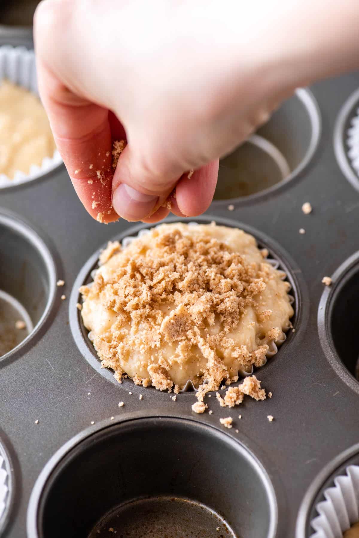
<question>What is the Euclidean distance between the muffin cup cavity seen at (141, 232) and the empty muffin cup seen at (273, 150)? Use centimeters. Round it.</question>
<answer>9 cm</answer>
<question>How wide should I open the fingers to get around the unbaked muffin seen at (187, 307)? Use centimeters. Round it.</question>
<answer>6 cm</answer>
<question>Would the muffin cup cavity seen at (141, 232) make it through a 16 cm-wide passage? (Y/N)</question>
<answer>Y</answer>
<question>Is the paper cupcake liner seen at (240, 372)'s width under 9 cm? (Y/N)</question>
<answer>Y</answer>
